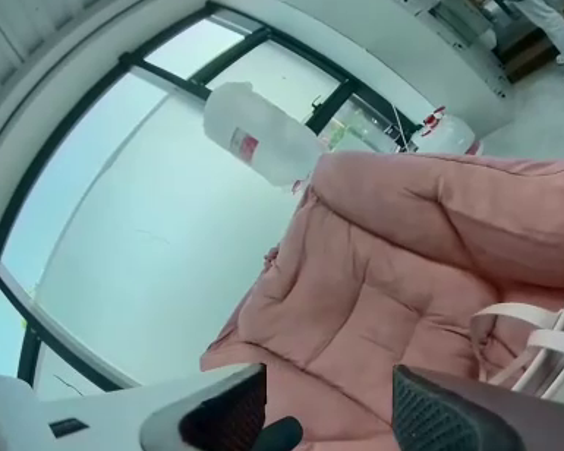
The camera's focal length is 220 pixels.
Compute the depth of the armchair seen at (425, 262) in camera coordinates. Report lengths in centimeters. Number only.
39.4

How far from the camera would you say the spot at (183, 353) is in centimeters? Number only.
111.2

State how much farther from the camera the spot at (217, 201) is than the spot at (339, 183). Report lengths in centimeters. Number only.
83.2

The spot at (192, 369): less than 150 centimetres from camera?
Yes

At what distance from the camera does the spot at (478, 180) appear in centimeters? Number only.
27.9

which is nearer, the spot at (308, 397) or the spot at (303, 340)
spot at (308, 397)

